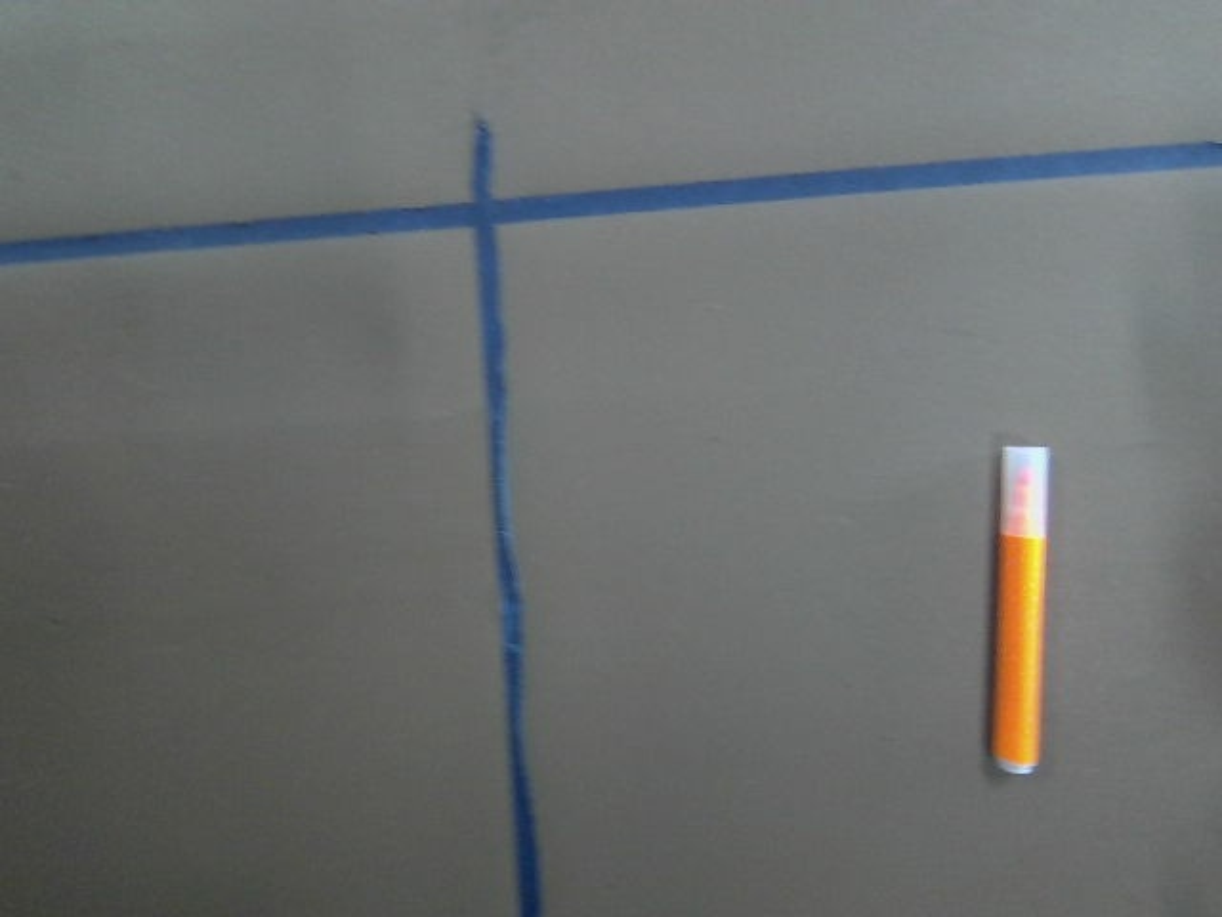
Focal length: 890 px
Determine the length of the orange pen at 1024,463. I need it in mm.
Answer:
Around 134 millimeters
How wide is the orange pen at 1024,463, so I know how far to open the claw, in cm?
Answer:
Around 1.8 centimeters
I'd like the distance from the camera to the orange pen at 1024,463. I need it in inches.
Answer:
Around 14.2 inches
